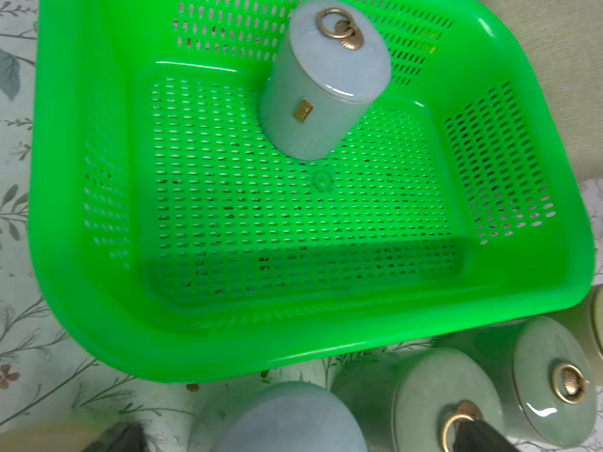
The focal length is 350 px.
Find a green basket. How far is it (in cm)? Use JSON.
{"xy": [224, 260], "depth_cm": 25.4}
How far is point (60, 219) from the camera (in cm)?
13.9
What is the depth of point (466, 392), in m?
0.198
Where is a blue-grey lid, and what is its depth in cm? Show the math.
Location: (351, 74)
Opposite edges: (298, 7), (382, 91)
Size in the image = √((382 − 298)² + (91 − 7)²) = 119 px
Physical size ≈ 7.7 cm
Distance = focal length × physical size / size in the image = 350 × 7.7 / 119 = 22.6 cm
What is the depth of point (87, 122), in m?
0.167
